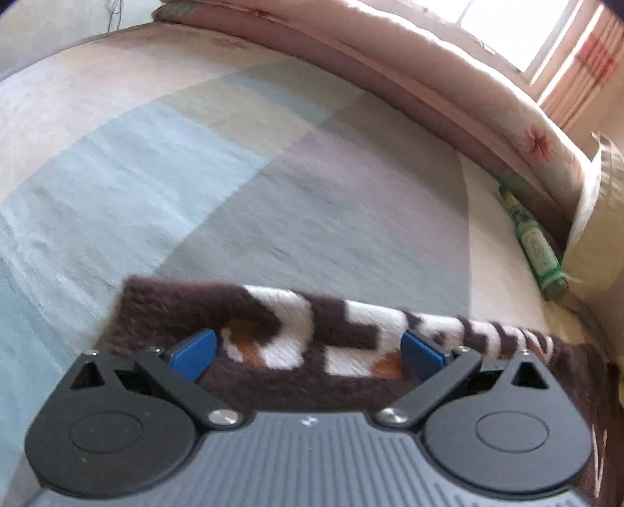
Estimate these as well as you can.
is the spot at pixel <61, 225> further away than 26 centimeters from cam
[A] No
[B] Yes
[A]
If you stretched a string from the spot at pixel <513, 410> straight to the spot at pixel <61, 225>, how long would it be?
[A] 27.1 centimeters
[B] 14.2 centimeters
[A]
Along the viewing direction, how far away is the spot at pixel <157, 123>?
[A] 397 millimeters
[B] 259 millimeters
[B]
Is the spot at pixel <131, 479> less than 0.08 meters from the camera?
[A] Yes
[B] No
[A]
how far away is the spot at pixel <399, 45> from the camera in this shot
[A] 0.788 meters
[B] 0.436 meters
[B]
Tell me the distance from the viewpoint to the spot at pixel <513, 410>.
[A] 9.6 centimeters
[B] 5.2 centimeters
[B]
